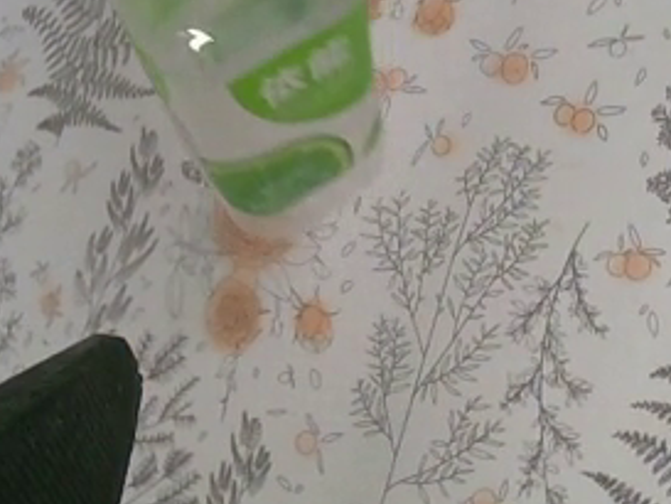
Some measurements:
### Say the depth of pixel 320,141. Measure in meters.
The camera is 0.270 m from pixel 320,141.

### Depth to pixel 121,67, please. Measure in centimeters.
It's roughly 46.9 cm from the lens.

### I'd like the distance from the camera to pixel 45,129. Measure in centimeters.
I'd estimate 48.2 cm.

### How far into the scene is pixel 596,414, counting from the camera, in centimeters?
Pixel 596,414 sits about 35.0 cm away.

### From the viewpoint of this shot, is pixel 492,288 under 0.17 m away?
Nope.

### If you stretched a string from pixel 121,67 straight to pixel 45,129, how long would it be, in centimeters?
5.0 cm

